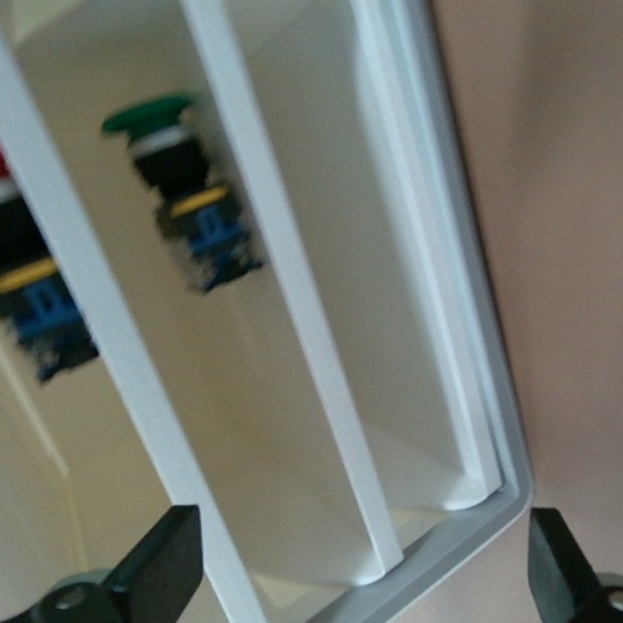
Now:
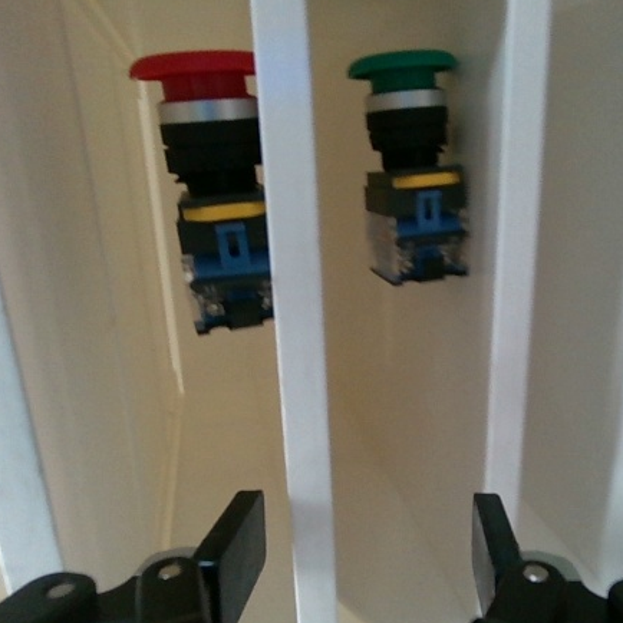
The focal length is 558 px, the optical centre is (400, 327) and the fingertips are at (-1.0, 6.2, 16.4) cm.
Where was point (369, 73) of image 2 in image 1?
[120, 128]
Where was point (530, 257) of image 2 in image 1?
[295, 235]
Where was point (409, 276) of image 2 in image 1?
[216, 280]
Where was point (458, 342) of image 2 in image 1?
[276, 321]
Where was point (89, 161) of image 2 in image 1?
out of view
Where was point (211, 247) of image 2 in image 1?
[27, 307]
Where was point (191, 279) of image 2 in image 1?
[18, 337]
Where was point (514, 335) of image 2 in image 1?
[305, 298]
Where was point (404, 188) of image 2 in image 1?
[181, 213]
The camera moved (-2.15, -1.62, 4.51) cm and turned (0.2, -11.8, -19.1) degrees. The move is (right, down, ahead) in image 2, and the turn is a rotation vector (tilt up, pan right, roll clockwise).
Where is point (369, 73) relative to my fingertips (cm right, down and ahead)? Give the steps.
Same point in image 1: (120, 128)
Lens distortion: small
Corrected for the turn = (120, 128) rotated by (-0.2, 11.8, 19.1) degrees = (323, 86)
Shift in x = 323 - 369 = -46 px
Pixels from centre = 323 - 400 = -77 px
Depth = (focal length * move right - pixels from centre * move ahead) / shift = (558 * (-2.15) - (-77) * 4.51) / (-46) = (-1199.7 - (-347.27)) / (-46) = -852.43 / (-46) = 18.5 cm
Right of the camera = (x - centre x) * depth / focal length = (369 - 400) * 18.5 / 558 = -1.0 cm
Down from the camera = (y - centre y) * depth / focal length = (73 - 327) * 18.5 / 558 = -8.4 cm
Offset = (right, down, depth) - fingertips = (-1.0, -8.4, 18.5) - (-1.0, 6.2, 16.4) = (0.0, -14.6, 2.1) cm
Between the fingers? no
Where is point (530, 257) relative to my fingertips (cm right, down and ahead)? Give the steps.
Same point in image 1: (295, 235)
Lens distortion: small
Corrected for the turn = (295, 235) rotated by (-0.2, 11.8, 19.1) degrees = (444, 228)
Shift in x = 444 - 530 = -86 px
Pixels from centre = 444 - 400 = 44 px
Depth = (focal length * move right - pixels from centre * move ahead) / shift = (558 * (-2.15) - 44 * 4.51) / (-86) = (-1199.7 - 198.44) / (-86) = -1398.14 / (-86) = 16.3 cm
Right of the camera = (x - centre x) * depth / focal length = (530 - 400) * 16.3 / 558 = 3.8 cm
Down from the camera = (y - centre y) * depth / focal length = (257 - 327) * 16.3 / 558 = -2.0 cm
Offset = (right, down, depth) - fingertips = (3.8, -2.0, 16.3) - (-1.0, 6.2, 16.4) = (4.8, -8.2, -0.1) cm
Between the fingers? no
